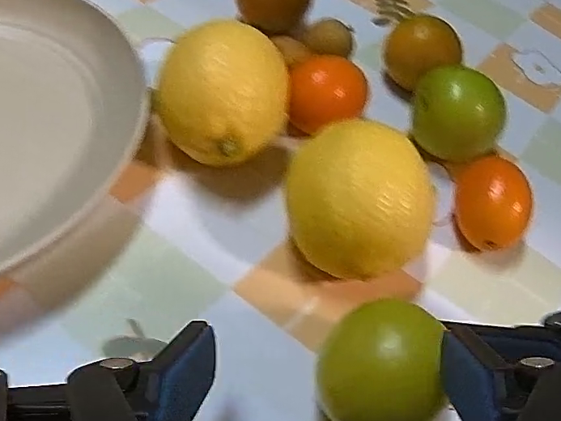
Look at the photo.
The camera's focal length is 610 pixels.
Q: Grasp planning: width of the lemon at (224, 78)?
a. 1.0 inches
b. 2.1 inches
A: b
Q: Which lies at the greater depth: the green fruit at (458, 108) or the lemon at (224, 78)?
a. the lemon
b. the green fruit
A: b
